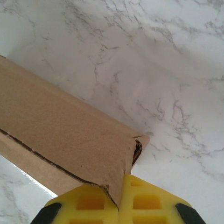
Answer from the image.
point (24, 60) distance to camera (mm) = 323
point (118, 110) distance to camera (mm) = 283
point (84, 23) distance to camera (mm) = 315
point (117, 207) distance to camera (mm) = 61
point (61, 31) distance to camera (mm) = 320
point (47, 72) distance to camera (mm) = 313
